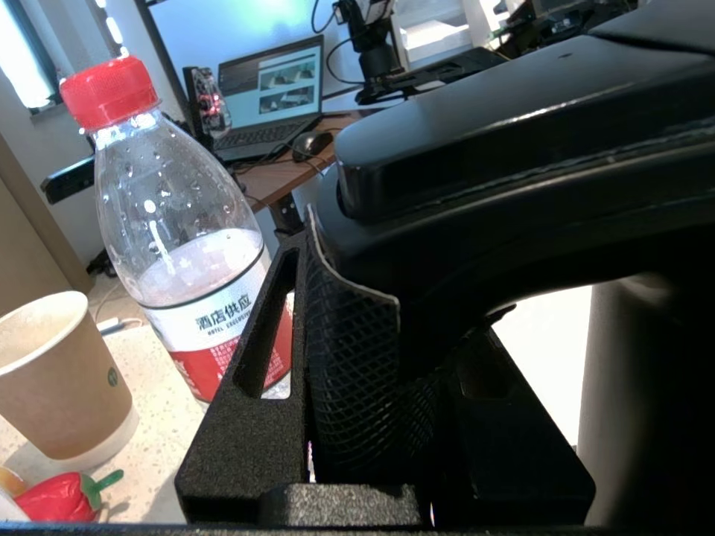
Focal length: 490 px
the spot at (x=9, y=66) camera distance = 2.700m
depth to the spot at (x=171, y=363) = 0.368m
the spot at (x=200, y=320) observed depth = 0.197m
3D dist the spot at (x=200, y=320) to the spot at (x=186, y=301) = 0.010m
